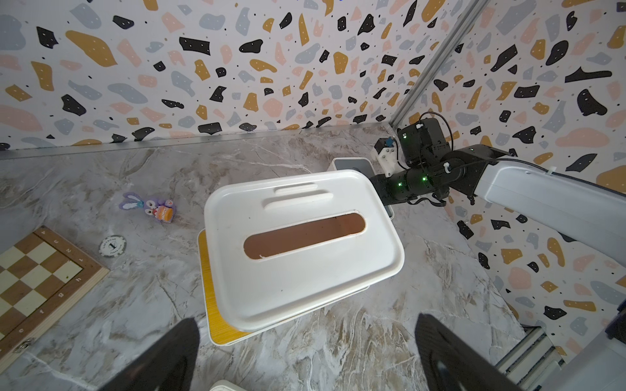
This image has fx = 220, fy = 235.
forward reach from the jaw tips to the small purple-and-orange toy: 31.7 cm
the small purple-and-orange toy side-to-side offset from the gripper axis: left: 29.3 cm
